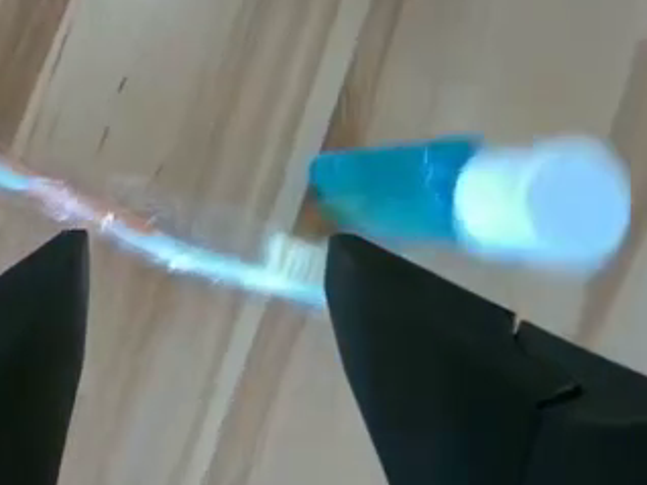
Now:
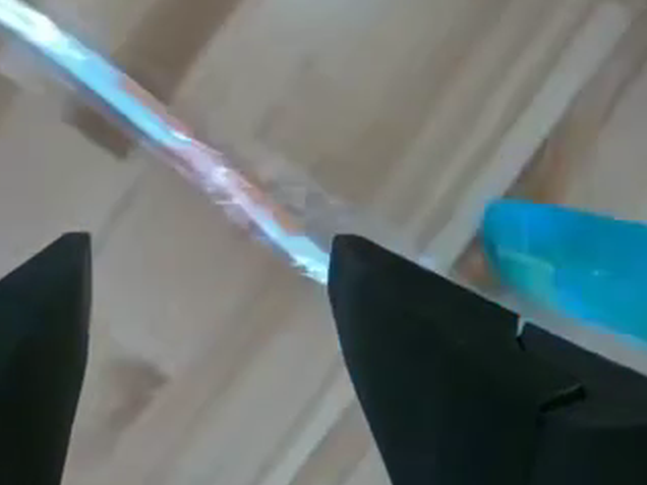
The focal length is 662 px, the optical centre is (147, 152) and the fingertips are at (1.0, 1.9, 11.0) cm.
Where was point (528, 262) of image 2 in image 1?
[354, 200]
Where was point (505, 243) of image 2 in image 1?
[332, 190]
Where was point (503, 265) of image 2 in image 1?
[335, 210]
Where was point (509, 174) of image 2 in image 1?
[320, 131]
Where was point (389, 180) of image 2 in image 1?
[220, 166]
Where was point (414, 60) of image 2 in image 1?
[212, 58]
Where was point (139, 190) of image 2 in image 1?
[4, 234]
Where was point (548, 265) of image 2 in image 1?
[366, 198]
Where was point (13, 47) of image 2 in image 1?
out of view
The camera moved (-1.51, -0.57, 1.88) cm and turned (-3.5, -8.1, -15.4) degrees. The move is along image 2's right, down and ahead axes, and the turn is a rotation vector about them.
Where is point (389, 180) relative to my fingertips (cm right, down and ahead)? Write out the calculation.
Same point in image 1: (220, 166)
Lens distortion: small
Corrected for the turn = (220, 166) rotated by (3.5, 8.1, 15.4) degrees = (315, 158)
Parallax in x = 315 - 389 = -74 px
Pixels from centre = 315 - 147 = 168 px
Depth = (focal length × move right - pixels from centre × move ahead) / parallax = (662 × (-1.51) - 168 × 1.88) / (-74) = (-999.62 - 315.84) / (-74) = -1315.46 / (-74) = 17.8 cm
Right of the camera = (x - centre x) × depth / focal length = (389 - 147) × 17.8 / 662 = 6.5 cm
Down from the camera = (y - centre y) × depth / focal length = (180 - 152) × 17.8 / 662 = 0.8 cm
From the fingertips = (right, down, depth) - fingertips = (6.5, 0.8, 17.8) - (1.0, 1.9, 11.0) = (5.5, -1.1, 6.8) cm
Between the fingers? no
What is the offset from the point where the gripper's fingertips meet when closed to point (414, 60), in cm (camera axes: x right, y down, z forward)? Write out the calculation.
Same point in image 1: (212, 58)
Lens distortion: small
Corrected for the turn = (212, 58) rotated by (3.5, 8.1, 15.4) degrees = (338, 48)
Parallax in x = 338 - 414 = -76 px
Pixels from centre = 338 - 147 = 191 px
Depth = (focal length × move right - pixels from centre × move ahead) / parallax = (662 × (-1.51) - 191 × 1.88) / (-76) = (-999.62 - 359.08) / (-76) = -1358.7 / (-76) = 17.9 cm
Right of the camera = (x - centre x) × depth / focal length = (414 - 147) × 17.9 / 662 = 7.2 cm
Down from the camera = (y - centre y) × depth / focal length = (60 - 152) × 17.9 / 662 = -2.5 cm
From the fingertips = (right, down, depth) - fingertips = (7.2, -2.5, 17.9) - (1.0, 1.9, 11.0) = (6.2, -4.4, 6.9) cm
Between the fingers? no
